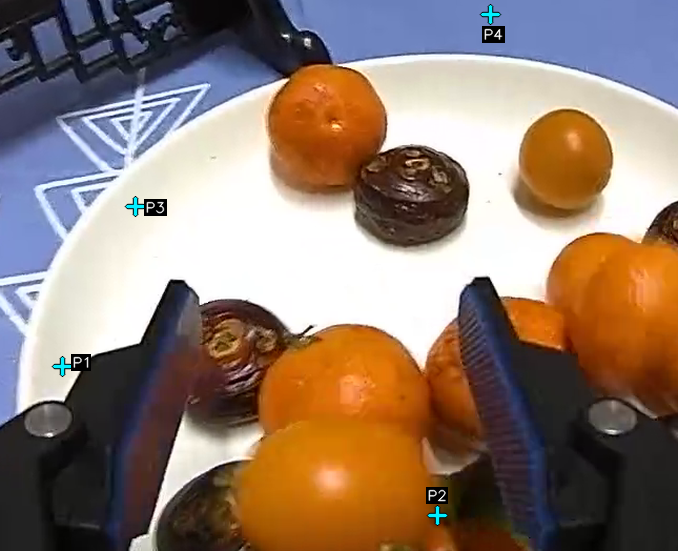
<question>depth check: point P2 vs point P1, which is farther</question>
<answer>point P1</answer>
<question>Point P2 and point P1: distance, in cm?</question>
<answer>11.8cm</answer>
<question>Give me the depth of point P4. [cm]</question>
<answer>34.7cm</answer>
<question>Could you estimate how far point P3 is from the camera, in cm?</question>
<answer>22.8cm</answer>
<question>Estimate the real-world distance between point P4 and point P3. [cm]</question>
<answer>23.9cm</answer>
